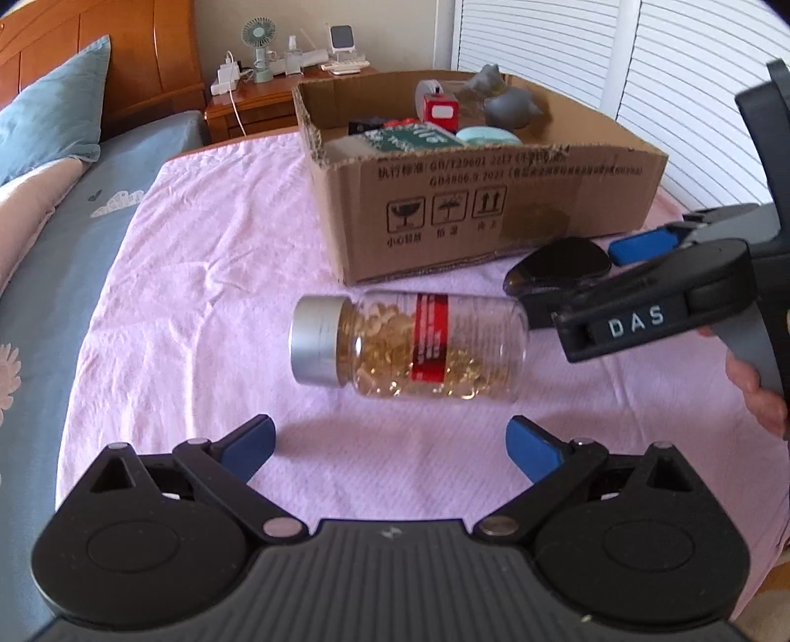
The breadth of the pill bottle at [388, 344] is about 0.040 metres.
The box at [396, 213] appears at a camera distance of 0.172 metres.
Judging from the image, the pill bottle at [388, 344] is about 0.092 metres long.
